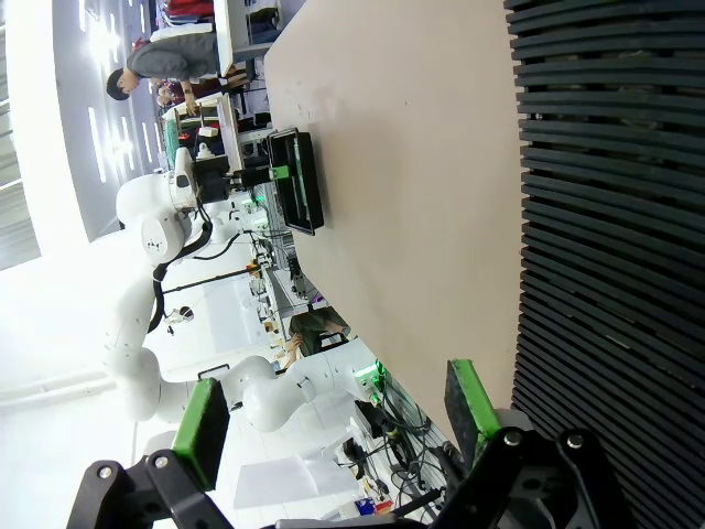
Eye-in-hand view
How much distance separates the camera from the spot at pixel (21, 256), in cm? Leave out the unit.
325.1

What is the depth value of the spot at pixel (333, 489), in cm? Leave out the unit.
102.2

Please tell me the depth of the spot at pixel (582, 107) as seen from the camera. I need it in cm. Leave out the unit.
16.3

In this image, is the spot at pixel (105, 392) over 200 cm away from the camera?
yes

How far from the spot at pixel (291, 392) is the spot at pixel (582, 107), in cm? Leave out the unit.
93.4

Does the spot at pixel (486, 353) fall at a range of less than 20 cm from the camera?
no

